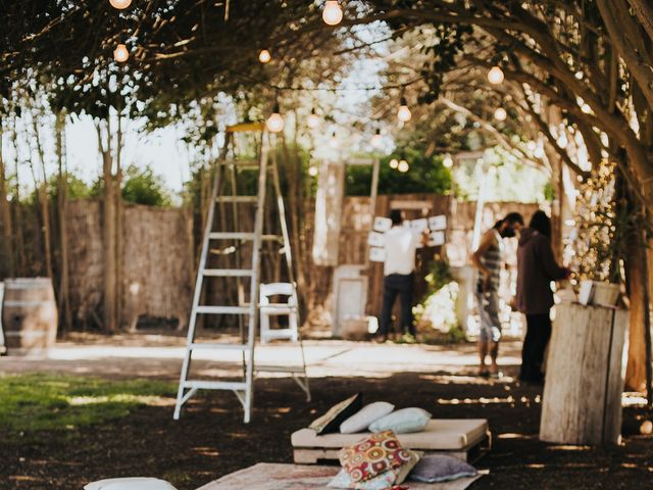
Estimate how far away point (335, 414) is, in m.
7.371
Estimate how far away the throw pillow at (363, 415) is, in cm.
729.3
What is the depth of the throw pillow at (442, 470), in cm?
662.1
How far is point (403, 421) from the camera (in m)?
7.148
